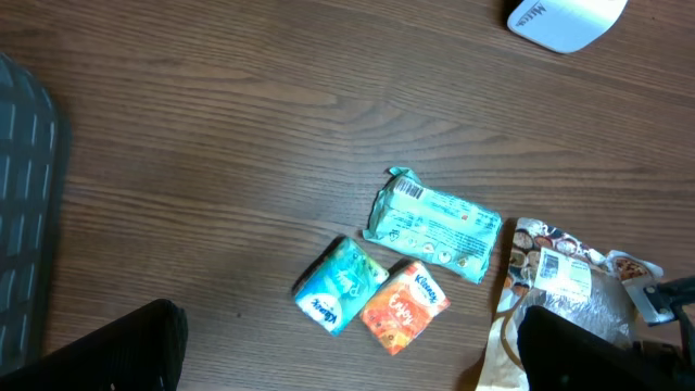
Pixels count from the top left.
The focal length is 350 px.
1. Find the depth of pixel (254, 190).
12.8 inches
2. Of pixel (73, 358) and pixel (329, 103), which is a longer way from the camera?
pixel (329, 103)
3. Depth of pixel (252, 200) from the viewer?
12.8 inches
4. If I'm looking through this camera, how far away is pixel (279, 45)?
13.1 inches
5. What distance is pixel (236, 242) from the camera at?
12.7 inches
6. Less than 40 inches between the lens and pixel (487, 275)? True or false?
true
